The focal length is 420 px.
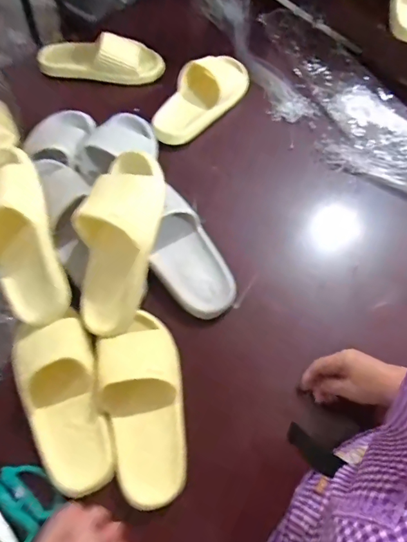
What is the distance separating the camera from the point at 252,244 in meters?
0.76

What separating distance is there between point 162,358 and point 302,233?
13.50 inches

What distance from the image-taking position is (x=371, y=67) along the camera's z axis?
85.5 centimetres

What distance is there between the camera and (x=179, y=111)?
806mm

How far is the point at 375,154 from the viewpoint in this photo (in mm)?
752

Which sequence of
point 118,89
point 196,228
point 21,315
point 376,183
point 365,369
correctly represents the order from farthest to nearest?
point 118,89, point 376,183, point 196,228, point 21,315, point 365,369

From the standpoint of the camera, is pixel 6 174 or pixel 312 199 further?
pixel 312 199

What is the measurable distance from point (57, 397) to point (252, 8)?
37.01 inches

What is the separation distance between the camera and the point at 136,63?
0.84 meters

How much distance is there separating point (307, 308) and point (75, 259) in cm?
41.4

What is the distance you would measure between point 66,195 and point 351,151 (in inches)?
19.85

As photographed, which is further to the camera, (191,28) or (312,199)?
(191,28)

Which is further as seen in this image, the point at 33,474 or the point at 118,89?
the point at 118,89

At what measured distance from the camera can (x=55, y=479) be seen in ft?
1.63

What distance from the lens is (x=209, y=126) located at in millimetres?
768

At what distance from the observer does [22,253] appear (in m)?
0.57

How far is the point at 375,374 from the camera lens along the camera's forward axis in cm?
50.1

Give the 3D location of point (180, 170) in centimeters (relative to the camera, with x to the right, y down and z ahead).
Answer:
(-4.1, -18.2, 75.6)

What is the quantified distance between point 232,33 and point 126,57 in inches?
10.32

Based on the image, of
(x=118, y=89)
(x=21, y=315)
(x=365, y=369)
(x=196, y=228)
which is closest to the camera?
(x=365, y=369)

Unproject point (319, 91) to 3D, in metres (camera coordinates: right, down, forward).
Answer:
(0.233, -0.361, 0.840)

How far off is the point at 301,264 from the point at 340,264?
0.07 m

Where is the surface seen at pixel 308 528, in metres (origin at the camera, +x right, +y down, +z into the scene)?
(0.098, 0.241, 0.393)
